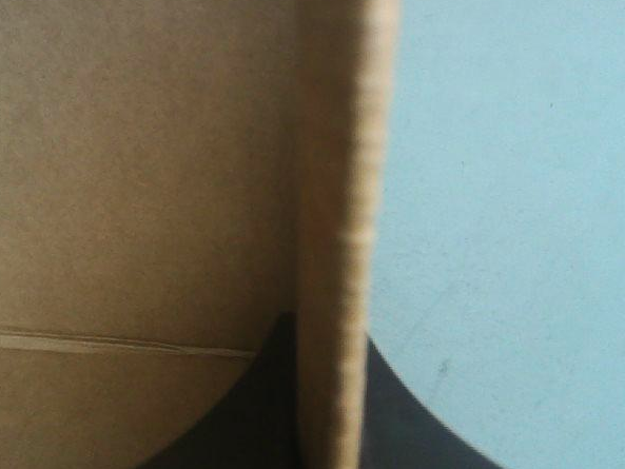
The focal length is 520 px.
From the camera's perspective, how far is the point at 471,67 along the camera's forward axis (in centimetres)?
39.3

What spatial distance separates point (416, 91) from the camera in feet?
1.26

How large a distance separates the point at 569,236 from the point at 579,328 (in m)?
0.07

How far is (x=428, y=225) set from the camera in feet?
1.21

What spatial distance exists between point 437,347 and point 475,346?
0.087 feet

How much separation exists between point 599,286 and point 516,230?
0.229 ft

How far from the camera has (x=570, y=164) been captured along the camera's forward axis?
39.0 cm

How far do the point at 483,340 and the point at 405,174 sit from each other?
126 millimetres

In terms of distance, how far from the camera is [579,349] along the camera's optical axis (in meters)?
0.37

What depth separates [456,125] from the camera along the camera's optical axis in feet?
1.26

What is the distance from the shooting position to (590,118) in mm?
398

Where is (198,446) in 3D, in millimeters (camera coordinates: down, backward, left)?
(28, -70, 15)

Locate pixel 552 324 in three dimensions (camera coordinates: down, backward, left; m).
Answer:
(0.062, -0.367, -0.167)

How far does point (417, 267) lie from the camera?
0.36 meters

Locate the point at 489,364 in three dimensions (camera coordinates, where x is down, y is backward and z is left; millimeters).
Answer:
(87, -357, -119)

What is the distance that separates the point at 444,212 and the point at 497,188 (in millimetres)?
46

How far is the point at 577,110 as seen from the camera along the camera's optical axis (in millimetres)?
398

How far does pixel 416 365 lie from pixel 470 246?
0.09 metres
